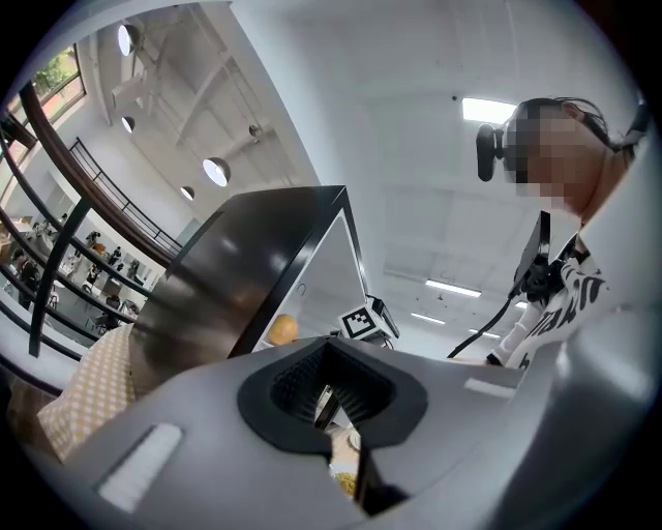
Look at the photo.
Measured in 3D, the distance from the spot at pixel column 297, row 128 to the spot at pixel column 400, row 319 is 717.2 centimetres.
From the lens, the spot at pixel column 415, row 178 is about 229.9 centimetres away.
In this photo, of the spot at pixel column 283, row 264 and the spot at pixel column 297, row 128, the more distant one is the spot at pixel column 297, row 128.
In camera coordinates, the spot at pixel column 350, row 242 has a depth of 27.6 centimetres.
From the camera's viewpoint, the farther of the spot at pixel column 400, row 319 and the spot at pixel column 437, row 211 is the spot at pixel column 400, row 319.
